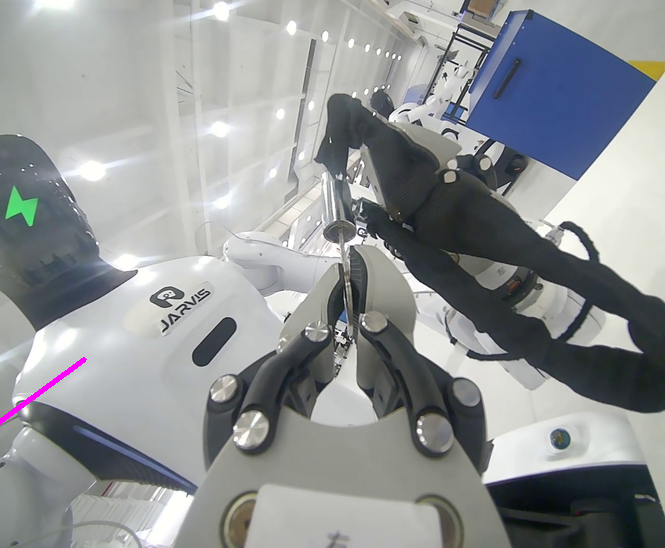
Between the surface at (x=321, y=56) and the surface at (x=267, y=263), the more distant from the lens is the surface at (x=321, y=56).
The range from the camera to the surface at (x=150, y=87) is 8.6 feet.
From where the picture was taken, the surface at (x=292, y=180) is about 18.8 feet away.
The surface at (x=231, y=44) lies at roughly 10.3 feet from the camera.
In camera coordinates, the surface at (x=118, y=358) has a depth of 0.8 feet.
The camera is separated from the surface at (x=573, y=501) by 1.7 feet.
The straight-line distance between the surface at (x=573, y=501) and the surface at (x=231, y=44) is 15.7 feet.
